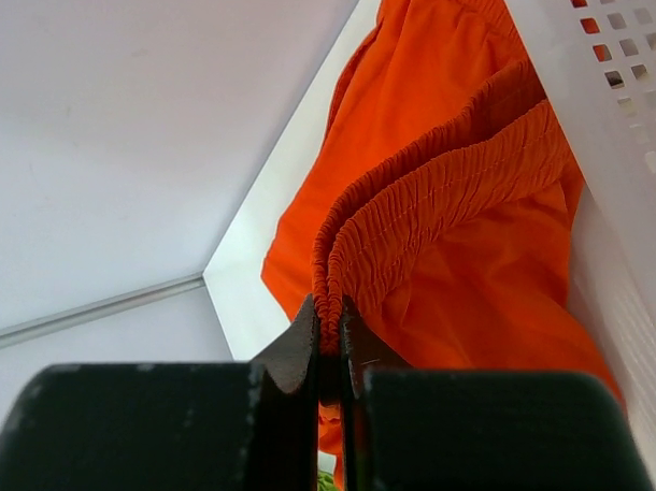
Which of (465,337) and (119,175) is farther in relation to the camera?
(119,175)

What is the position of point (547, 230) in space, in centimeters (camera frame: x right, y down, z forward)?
(12.4, -0.9, 23.5)

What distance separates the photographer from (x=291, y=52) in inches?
14.60

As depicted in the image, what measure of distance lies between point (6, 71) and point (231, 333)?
73.3cm

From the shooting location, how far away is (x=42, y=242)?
0.496 m

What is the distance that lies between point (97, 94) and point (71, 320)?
657 mm

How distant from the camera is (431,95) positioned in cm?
28.0

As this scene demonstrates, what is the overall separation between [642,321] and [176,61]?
0.365m

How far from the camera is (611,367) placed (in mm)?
266

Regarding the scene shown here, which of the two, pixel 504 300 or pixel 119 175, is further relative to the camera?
pixel 119 175

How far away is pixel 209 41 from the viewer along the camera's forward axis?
0.319 m

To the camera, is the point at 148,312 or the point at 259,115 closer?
the point at 259,115

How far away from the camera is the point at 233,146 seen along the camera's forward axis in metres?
0.479

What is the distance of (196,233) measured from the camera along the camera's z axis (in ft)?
2.240

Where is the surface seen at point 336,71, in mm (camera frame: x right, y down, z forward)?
(8, -167, 401)

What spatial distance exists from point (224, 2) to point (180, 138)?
159 mm

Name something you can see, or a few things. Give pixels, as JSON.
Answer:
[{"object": "bunched orange shorts", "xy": [458, 190]}]

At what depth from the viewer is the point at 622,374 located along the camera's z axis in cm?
26.3
